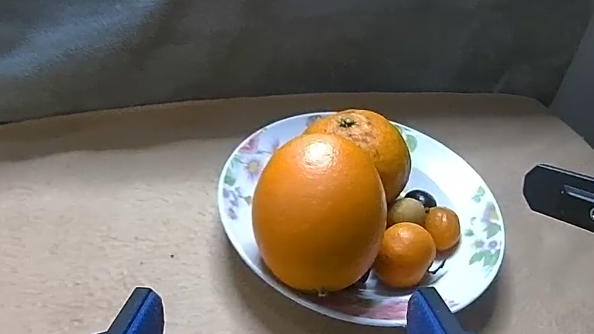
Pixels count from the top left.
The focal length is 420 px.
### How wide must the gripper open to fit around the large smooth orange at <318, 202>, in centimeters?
Around 6.2cm, I'd say.

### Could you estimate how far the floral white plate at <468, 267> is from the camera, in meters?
It's about 0.224m away.

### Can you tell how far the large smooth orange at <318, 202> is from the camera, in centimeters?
The large smooth orange at <318, 202> sits about 17.6cm away.

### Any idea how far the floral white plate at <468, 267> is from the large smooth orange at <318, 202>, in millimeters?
Around 112mm, point to point.

